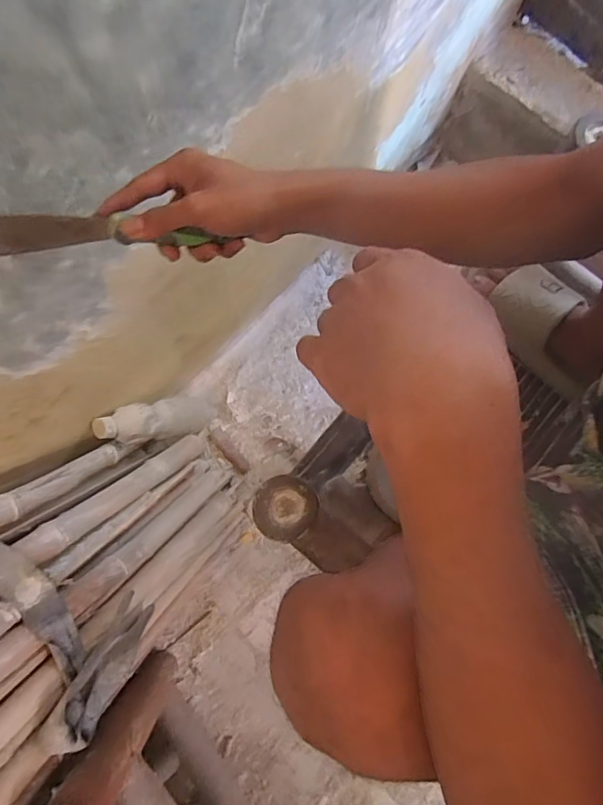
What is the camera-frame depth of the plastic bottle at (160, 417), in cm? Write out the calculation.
Opposite edges: (92, 431), (214, 410)
Actual size parallel to the image plane ~ 21.4 cm
Apparent size = sqrt((214 - 92)**2 + (431 - 410)**2) = 124 px
Focal length ~ 490 px
Distance = focal length * actual size / apparent size = 490 * 21.4 / 124 = 84.6 cm
